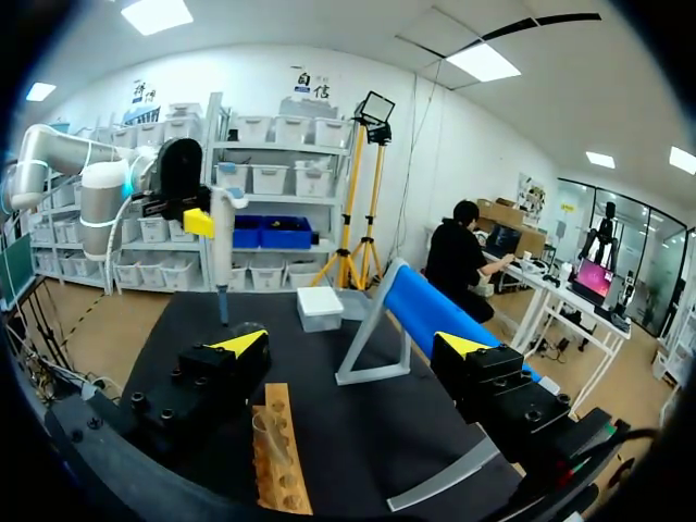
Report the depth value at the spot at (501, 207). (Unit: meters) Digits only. 2.663
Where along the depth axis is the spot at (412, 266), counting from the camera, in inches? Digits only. 116.2
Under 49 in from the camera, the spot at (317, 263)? no
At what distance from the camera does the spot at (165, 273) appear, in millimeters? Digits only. 1501
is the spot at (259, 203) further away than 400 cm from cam no
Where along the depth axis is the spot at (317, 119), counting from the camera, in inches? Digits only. 61.5
